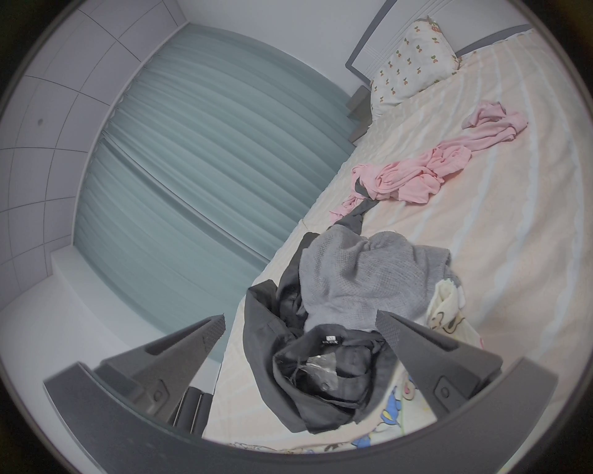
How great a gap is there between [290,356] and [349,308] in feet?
0.29

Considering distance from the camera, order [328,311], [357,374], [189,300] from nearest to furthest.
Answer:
[357,374] < [328,311] < [189,300]

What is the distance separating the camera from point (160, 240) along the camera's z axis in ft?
4.15

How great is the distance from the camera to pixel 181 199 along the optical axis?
1205 millimetres

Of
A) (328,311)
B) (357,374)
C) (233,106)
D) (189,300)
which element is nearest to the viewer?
(357,374)

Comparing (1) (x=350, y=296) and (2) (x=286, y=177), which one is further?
(2) (x=286, y=177)

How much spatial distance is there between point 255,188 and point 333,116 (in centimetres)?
98.4

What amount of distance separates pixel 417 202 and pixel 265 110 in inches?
56.78

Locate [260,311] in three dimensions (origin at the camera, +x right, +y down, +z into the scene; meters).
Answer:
(-0.057, 0.118, 0.241)

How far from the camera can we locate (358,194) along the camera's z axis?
447 millimetres

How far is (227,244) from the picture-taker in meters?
1.36

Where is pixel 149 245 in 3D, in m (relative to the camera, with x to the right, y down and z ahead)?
(-1.469, 0.074, 1.248)

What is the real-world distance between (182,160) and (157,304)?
5.116 ft

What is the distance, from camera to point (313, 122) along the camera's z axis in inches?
47.92

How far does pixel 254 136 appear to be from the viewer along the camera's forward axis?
117.8 centimetres

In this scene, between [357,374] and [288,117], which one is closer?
[357,374]

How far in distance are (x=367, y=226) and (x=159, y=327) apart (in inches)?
94.23

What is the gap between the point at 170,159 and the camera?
109.5 cm

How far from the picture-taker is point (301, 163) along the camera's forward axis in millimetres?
1276

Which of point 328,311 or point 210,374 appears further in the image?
point 210,374

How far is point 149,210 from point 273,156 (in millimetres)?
1283

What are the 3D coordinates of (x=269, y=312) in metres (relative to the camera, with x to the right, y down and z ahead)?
(-0.042, 0.117, 0.235)

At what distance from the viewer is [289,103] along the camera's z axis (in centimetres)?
114.6
